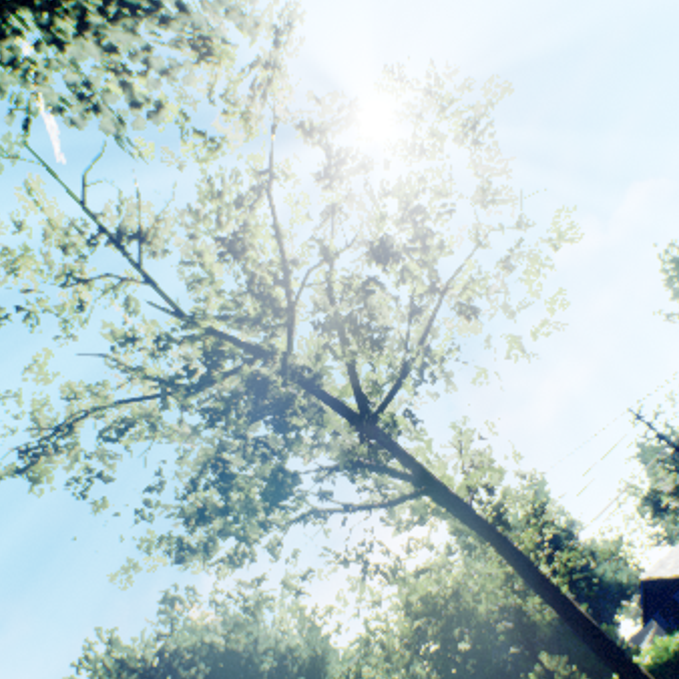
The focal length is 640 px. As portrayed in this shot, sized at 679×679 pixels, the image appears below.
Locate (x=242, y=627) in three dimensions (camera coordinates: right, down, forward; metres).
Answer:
(-2.87, 8.59, 18.31)

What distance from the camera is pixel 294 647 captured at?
60.0 metres

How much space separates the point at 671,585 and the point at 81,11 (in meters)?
45.8

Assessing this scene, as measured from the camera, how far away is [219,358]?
15982 millimetres

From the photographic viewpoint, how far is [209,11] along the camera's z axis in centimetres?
1791

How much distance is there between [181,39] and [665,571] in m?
42.9

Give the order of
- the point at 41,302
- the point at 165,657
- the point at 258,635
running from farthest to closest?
the point at 258,635 > the point at 165,657 > the point at 41,302

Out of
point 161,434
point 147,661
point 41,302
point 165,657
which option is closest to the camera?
point 41,302

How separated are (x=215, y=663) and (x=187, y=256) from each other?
164ft

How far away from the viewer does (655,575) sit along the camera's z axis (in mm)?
41938

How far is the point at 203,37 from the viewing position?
47.9ft

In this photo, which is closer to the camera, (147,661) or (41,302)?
(41,302)

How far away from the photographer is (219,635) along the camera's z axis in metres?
58.2

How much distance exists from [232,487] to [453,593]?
32.4 metres

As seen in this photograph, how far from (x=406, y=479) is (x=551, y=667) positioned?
2051 inches

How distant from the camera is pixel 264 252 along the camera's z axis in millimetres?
14789

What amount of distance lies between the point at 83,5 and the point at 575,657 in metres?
75.5

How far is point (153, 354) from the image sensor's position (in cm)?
1487

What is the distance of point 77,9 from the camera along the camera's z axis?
1393 cm

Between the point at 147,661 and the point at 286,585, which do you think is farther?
the point at 147,661

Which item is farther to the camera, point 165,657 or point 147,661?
point 165,657

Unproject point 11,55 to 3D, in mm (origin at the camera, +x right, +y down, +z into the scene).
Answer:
(-6298, -5358, 13221)

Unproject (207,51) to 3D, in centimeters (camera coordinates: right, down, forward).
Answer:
(-292, -633, 1525)
